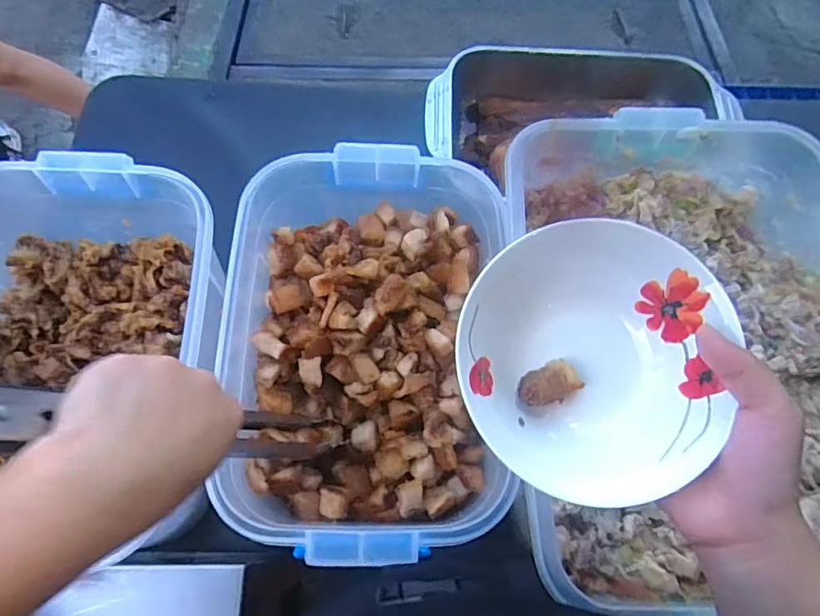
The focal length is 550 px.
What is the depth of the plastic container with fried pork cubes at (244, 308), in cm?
50.2
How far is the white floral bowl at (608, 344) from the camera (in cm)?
30.8
